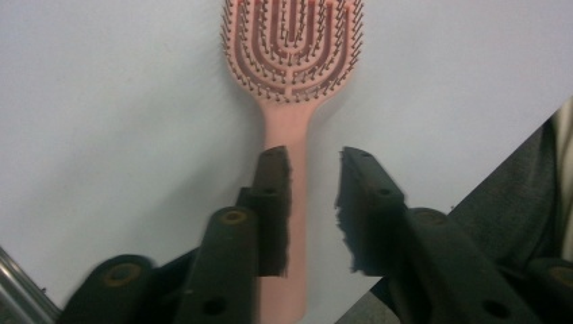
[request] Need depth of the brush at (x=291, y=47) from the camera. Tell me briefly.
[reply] Somewhere near 6.0 inches.
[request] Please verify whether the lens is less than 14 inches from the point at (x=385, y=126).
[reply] Yes
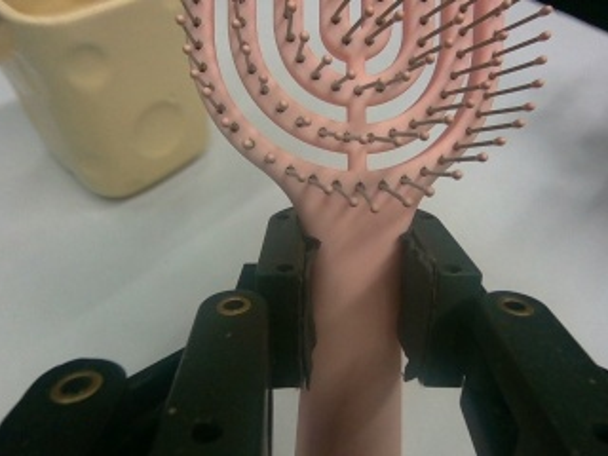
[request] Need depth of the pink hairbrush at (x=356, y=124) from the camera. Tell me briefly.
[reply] Somewhere near 3.2 inches.
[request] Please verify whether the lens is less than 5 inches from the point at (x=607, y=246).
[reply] No
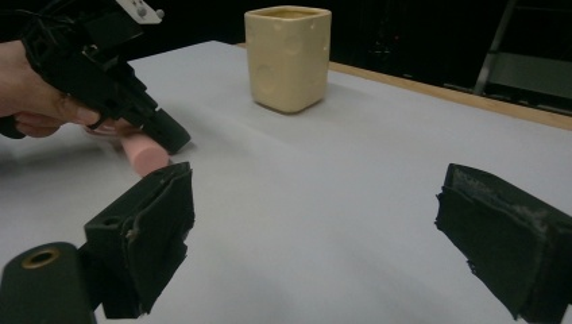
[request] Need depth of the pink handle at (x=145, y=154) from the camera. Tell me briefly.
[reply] Somewhere near 10.0 inches.
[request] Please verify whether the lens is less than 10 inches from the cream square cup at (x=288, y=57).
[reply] No
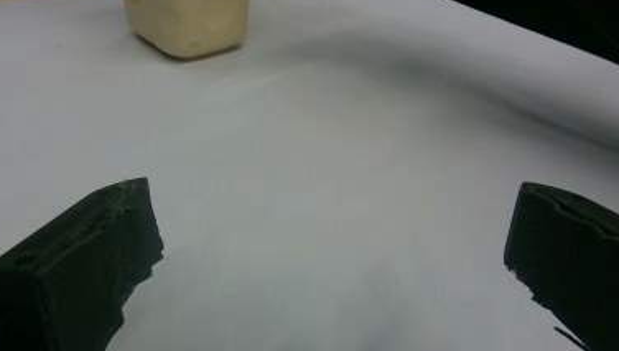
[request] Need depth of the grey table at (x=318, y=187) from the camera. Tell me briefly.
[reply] Somewhere near 8.3 inches.
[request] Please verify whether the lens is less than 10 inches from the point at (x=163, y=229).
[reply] Yes
